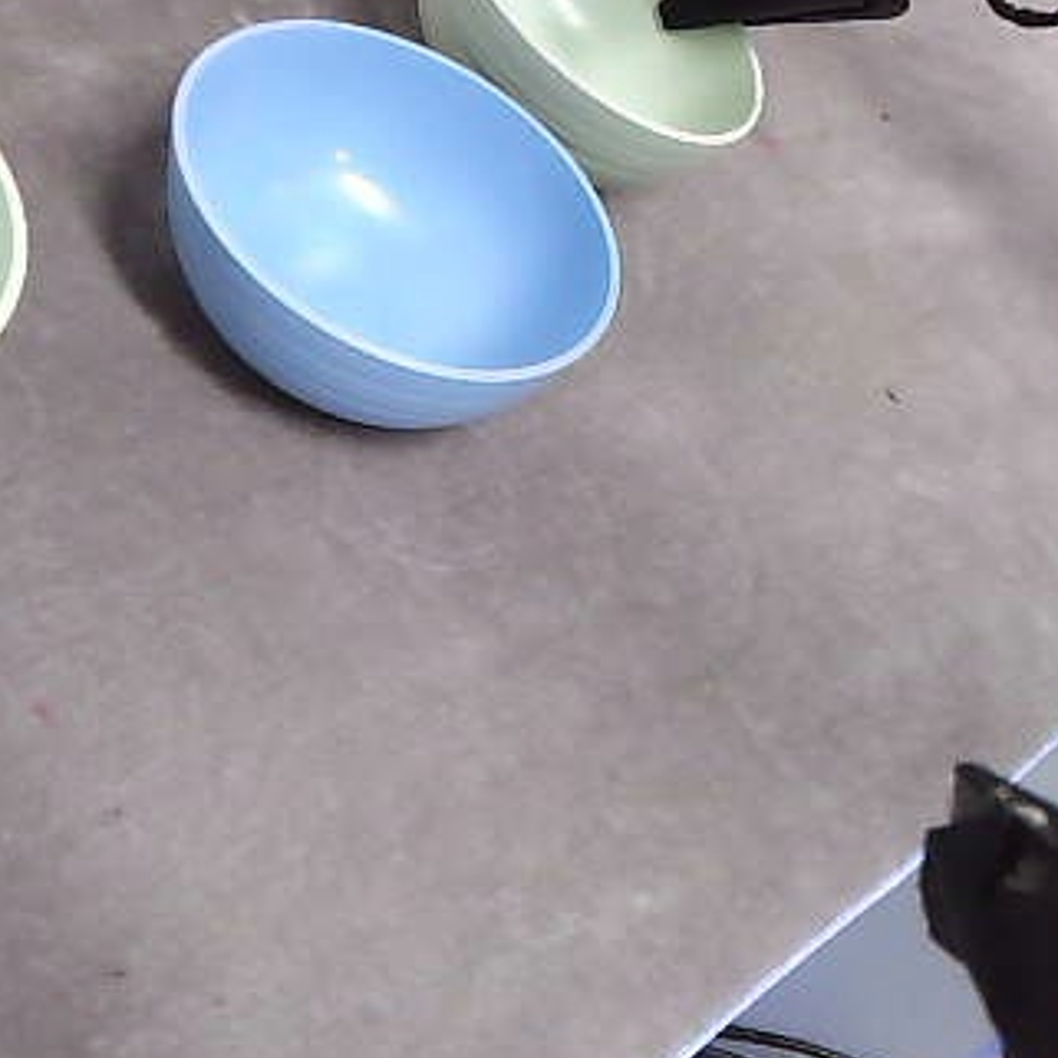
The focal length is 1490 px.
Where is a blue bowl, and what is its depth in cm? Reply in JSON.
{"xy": [390, 222], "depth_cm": 48.3}
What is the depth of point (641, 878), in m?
0.389
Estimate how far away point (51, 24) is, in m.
0.486
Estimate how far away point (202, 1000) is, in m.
0.323
